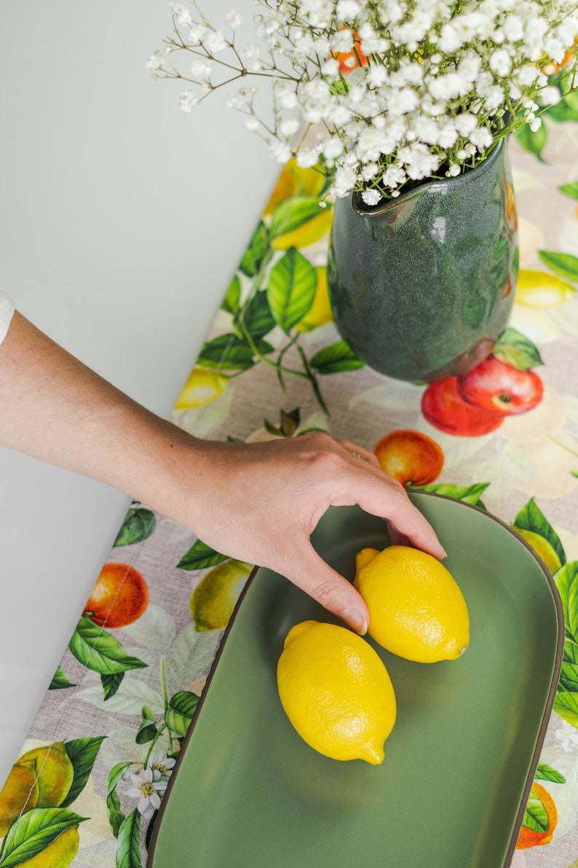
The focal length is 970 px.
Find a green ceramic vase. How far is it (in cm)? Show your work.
Pixel: (426, 273)
Endpoints: (367, 364), (504, 140)
Apparent size = sqrt((504 - 367)^2 + (364 - 140)^2) = 263 px
Real size: about 16.0 cm
Depth = focal length * real size / apparent size = 970 * 16.0 / 263 = 59.0 cm
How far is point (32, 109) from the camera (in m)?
0.61
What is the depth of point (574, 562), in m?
0.64
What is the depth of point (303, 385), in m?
0.74
